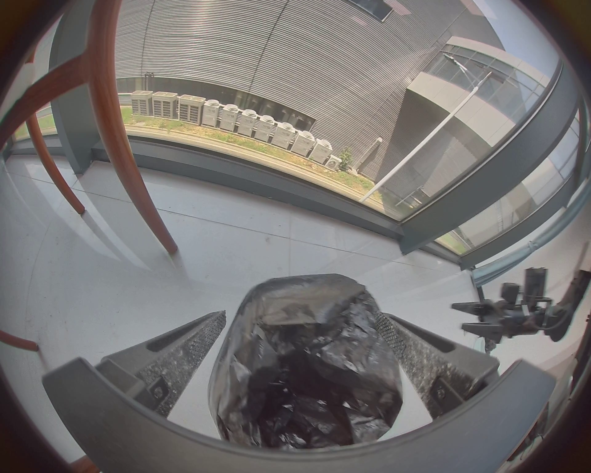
- closer: pixel (353, 94) or pixel (352, 218): pixel (353, 94)
- closer: pixel (157, 254) or pixel (231, 131): pixel (157, 254)
- closer: pixel (434, 268) or pixel (228, 266): pixel (228, 266)
- distance camera to pixel (318, 151) (m): 0.482
- point-to-point distance pixel (353, 94)–pixel (318, 151) (m): 0.203
